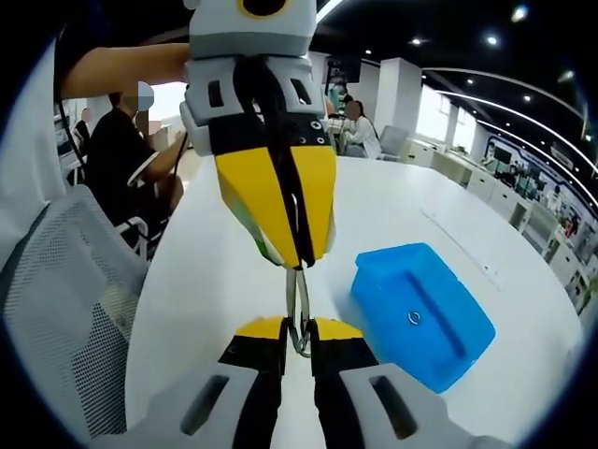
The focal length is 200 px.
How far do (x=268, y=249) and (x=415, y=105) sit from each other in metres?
4.987

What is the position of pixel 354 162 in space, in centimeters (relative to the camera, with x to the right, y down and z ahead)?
(21.5, -26.6, 73.8)

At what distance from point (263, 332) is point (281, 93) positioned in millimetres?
120

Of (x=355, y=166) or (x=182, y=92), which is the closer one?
(x=355, y=166)

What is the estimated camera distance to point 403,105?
10.593 ft

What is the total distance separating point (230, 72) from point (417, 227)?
0.418 m

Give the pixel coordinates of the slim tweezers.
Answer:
[299, 300]

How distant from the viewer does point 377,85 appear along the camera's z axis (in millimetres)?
3611

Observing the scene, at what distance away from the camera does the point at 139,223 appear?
0.553 meters

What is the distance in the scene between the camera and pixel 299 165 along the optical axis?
0.250ft

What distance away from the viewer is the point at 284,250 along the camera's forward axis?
6.8 centimetres

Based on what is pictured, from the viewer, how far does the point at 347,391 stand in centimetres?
4.4

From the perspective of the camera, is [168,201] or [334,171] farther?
[168,201]

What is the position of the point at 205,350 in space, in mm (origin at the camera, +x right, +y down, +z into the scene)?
(-92, 117, 148)

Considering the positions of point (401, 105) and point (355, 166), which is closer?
point (355, 166)

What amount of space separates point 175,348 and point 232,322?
0.231 ft

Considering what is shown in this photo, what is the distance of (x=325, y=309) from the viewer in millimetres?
206

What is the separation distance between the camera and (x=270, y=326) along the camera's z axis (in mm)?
88
